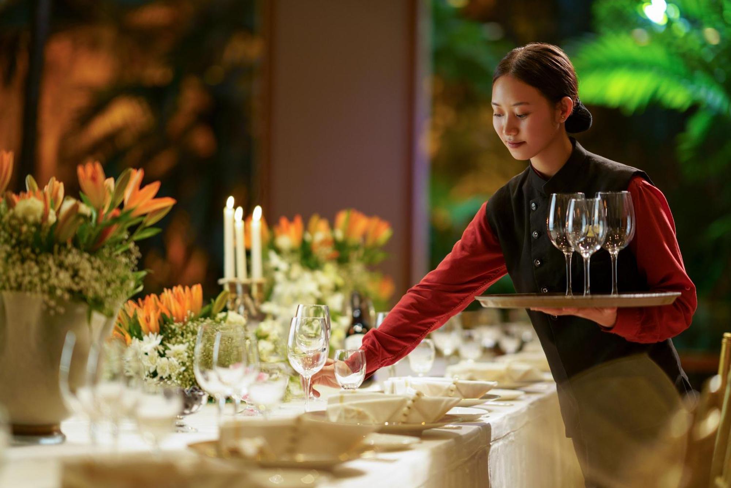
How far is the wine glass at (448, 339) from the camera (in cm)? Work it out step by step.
Opposite edges: (430, 337), (460, 314)
Actual span ≈ 9.4 cm
Span in pixels = √((460 - 430)² + (337 - 314)²) = 38 px
Focal length ≈ 2350 px
Distance from the camera = focal length × actual span / span in pixels = 2350 × 9.4 / 38 = 581.3 cm
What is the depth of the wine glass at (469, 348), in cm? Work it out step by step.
Opposite edges: (470, 330), (470, 362)
Actual span ≈ 8.3 cm
Span in pixels = 362 - 330 = 32 px
Distance from the camera = focal length × actual span / span in pixels = 2350 × 8.3 / 32 = 609.5 cm
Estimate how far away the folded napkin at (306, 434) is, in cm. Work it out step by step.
Opposite edges: (218, 430), (374, 430)
Actual span ≈ 29.3 cm
Span in pixels = 374 - 218 = 156 px
Distance from the camera = focal length × actual span / span in pixels = 2350 × 29.3 / 156 = 441.4 cm
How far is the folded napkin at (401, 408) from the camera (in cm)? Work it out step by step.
Opposite edges: (328, 399), (457, 404)
Actual span ≈ 25.8 cm
Span in pixels = √((457 - 328)² + (404 - 399)²) = 129 px
Distance from the camera = focal length × actual span / span in pixels = 2350 × 25.8 / 129 = 470.0 cm
